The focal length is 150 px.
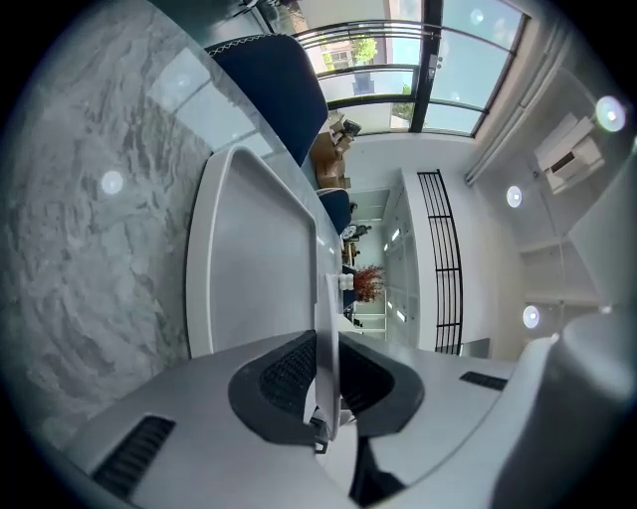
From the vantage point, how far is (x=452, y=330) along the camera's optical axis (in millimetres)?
2835

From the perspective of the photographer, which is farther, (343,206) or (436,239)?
(436,239)

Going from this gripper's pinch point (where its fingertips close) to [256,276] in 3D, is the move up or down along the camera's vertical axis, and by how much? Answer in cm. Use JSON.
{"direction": "up", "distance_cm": 2.9}

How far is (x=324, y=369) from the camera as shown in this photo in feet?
0.287

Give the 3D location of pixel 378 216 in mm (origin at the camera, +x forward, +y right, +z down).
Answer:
(5671, 2315, -1614)

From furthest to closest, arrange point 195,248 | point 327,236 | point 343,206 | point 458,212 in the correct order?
point 458,212
point 343,206
point 327,236
point 195,248

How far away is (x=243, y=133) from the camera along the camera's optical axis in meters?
0.155

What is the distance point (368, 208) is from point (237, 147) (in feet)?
20.705

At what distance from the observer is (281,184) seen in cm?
19.6

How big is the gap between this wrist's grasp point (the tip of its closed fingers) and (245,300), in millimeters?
96

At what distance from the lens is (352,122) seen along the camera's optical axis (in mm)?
2374

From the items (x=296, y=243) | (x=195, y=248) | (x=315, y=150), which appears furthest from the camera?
(x=315, y=150)

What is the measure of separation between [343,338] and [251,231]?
0.147 m

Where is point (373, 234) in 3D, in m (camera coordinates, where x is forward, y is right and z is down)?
(5.858, 2.148, -0.912)

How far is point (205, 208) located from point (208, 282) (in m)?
0.057

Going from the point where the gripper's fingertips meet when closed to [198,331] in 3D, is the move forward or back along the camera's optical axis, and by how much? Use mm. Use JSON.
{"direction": "back", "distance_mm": 27}

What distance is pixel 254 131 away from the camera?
6.93 inches

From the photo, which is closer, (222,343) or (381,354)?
(381,354)

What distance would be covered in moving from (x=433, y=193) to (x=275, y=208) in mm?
5030

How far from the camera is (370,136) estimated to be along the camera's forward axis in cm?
305.5

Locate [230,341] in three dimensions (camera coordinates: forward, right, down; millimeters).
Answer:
(120, -86, 81)

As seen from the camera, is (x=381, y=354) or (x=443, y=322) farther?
(x=443, y=322)

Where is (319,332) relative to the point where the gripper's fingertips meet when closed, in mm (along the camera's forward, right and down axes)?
(-10, -8, 1)

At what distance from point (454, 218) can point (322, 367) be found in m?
4.975

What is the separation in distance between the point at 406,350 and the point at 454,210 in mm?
5071

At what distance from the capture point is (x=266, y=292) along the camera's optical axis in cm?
18.4

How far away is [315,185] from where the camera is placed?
3.083 m
